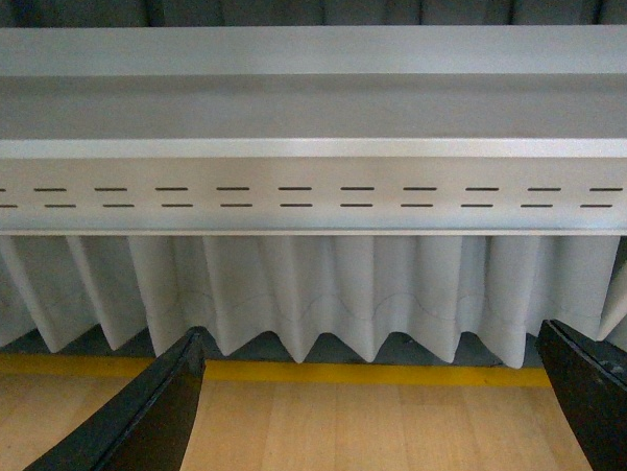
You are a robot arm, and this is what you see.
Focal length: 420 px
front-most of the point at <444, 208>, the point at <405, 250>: The point at <444, 208>.
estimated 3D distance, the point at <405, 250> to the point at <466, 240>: 4.1 in.
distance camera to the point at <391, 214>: 25.5 in.
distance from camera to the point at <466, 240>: 27.5 in.
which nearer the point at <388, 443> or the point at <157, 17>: The point at <157, 17>.
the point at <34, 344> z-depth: 35.5 in.
